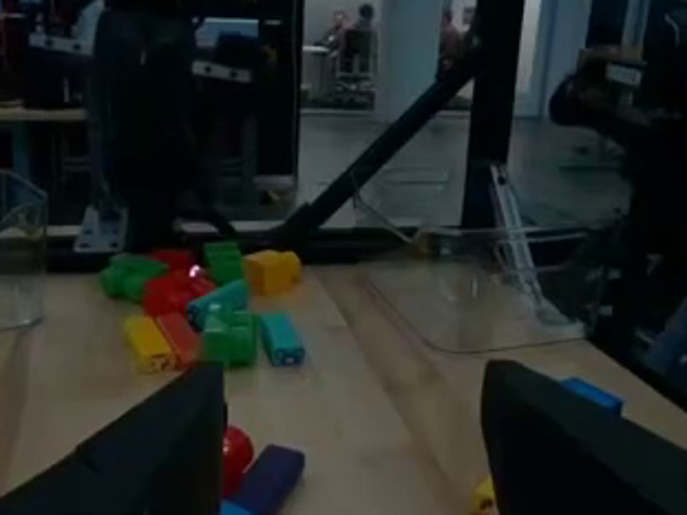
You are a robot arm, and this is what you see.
Relative to the camera, the spot at pixel column 515, row 32 sits at a depth of 76.0 cm.
Relative to the camera, the spot at pixel column 409, row 482 sits at a depth of 41.1 cm.
Relative to the camera, the spot at pixel column 564, row 372 sits at a depth of 55.9 cm.
Relative to the camera, the spot at pixel column 431, row 65 sits at a depth of 468.0 cm.
Relative to the camera, the spot at pixel column 268, row 445 sits at a depth of 41.4 cm.
Relative to the camera, the spot at pixel column 564, row 290 sits at a depth of 68.9 cm.
The spot at pixel column 522, row 323 sits 64.2 cm from the camera.
